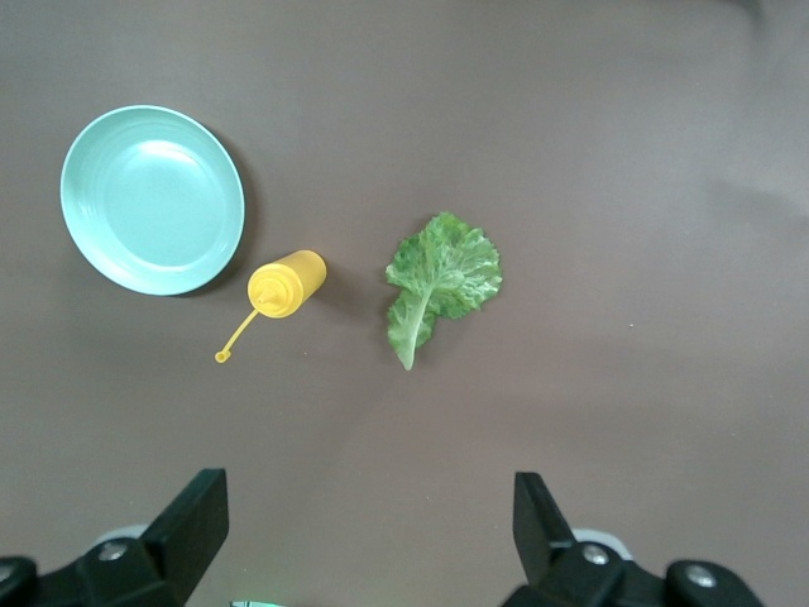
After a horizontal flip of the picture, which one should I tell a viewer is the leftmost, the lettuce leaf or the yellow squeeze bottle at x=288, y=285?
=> the lettuce leaf
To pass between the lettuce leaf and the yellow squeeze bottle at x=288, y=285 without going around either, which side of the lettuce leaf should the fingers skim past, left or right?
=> left
